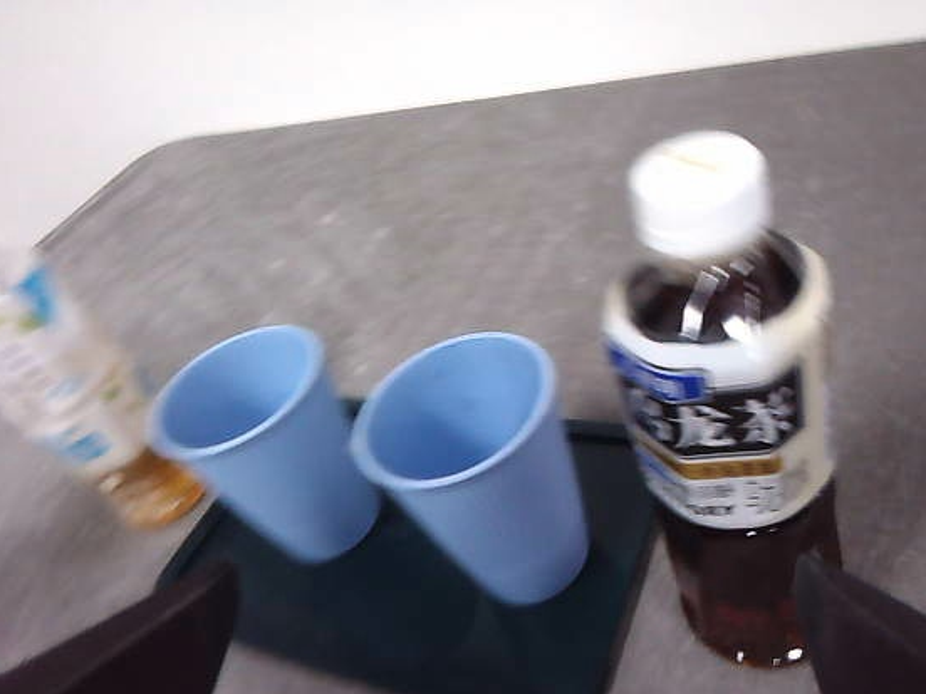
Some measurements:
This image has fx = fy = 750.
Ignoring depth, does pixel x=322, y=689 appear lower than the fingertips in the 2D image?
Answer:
Yes
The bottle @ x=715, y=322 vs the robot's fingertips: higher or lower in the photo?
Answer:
Higher
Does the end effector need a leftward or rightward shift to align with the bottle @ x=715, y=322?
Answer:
Right
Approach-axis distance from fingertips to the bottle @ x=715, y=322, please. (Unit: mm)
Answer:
Approx. 81 millimetres
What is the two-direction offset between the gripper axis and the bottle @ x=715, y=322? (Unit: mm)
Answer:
Right: 50 millimetres, then up: 21 millimetres
